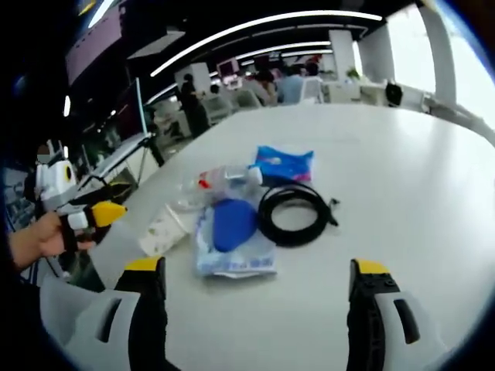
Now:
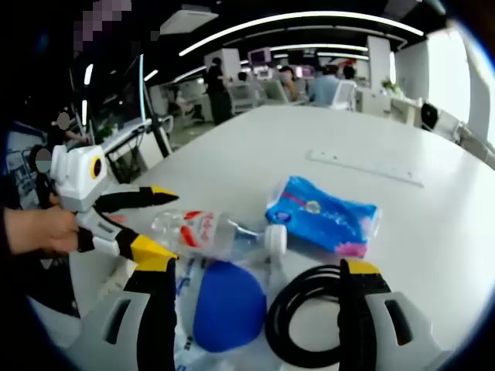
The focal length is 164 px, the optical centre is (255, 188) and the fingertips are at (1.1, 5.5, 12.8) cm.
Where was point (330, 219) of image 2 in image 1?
[287, 164]
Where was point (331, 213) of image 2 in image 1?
[288, 162]
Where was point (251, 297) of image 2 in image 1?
[247, 212]
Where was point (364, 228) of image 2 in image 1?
[308, 164]
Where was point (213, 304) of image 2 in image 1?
[224, 223]
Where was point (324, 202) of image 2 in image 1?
[282, 156]
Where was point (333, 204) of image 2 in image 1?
[288, 157]
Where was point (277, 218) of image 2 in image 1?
[253, 167]
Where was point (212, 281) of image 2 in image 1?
[220, 212]
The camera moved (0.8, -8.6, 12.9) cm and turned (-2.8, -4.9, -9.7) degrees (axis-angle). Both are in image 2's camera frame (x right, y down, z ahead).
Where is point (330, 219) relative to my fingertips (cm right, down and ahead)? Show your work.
Same point in image 1: (287, 164)
Lens distortion: small
Without the rotation = (287, 164) rotated by (2.8, 4.9, 9.7) degrees = (307, 162)
Parallax in y = 162 - 219 = -57 px
Pixels from centre = 162 - 188 = -26 px
Depth = (focal length * move down - pixels from centre * move ahead) / parallax = (164 * (-8.6) - (-26) * 12.9) / (-57) = (-1410.4 - (-335.4)) / (-57) = -1075 / (-57) = 18.9 cm
Right of the camera: about 9.5 cm
Down from the camera: about 3.9 cm
From the fingertips = (right, down, depth) - fingertips = (9.5, 3.9, 18.9) - (1.1, 5.5, 12.8) = (8.4, -1.6, 6.1) cm
If I closed now, would that point be between the fingertips? no
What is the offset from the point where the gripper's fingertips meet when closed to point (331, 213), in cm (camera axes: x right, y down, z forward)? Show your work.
Same point in image 1: (288, 162)
Lens distortion: small
Without the rotation = (288, 162) rotated by (2.8, 4.9, 9.7) degrees = (308, 160)
Parallax in y = 160 - 213 = -53 px
Pixels from centre = 160 - 188 = -28 px
Depth = (focal length * move down - pixels from centre * move ahead) / parallax = (164 * (-8.6) - (-28) * 12.9) / (-53) = (-1410.4 - (-361.2)) / (-53) = -1049.2 / (-53) = 19.8 cm
Right of the camera: about 10.0 cm
Down from the camera: about 3.3 cm
From the fingertips = (right, down, depth) - fingertips = (10.0, 3.3, 19.8) - (1.1, 5.5, 12.8) = (8.9, -2.2, 7.0) cm
If I closed now, would that point be between the fingertips? no
